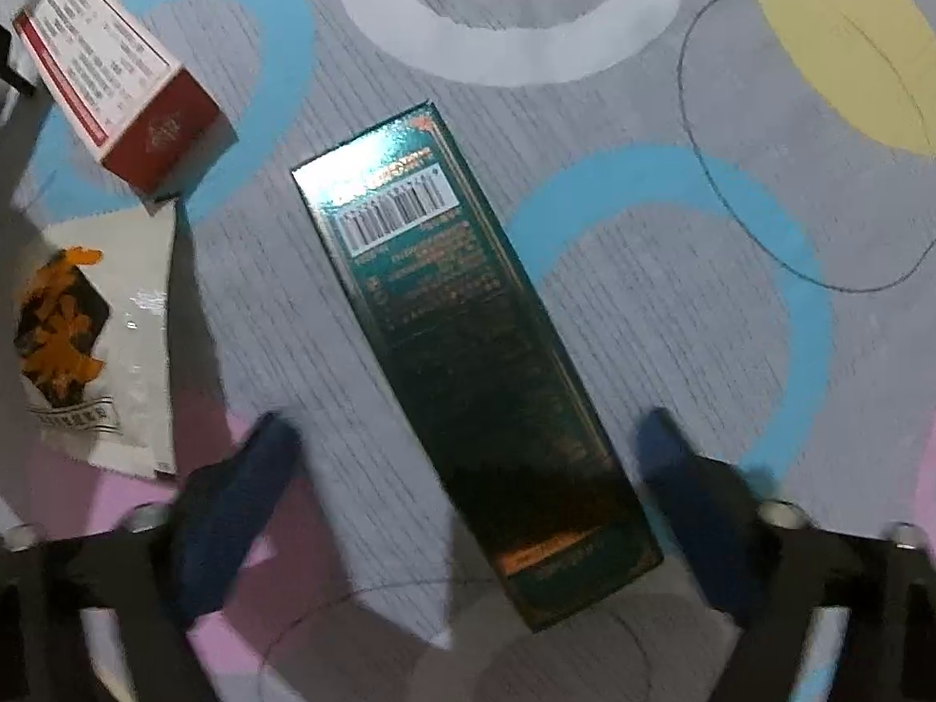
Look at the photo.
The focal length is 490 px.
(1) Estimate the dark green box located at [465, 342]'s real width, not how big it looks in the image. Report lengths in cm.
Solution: Approx. 3 cm.
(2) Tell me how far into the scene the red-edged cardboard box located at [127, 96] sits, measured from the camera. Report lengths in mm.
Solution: Approx. 95 mm.
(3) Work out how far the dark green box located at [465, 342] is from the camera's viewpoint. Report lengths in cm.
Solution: Approx. 10 cm.
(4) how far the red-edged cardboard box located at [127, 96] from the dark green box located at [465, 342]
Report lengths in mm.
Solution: Approx. 103 mm.
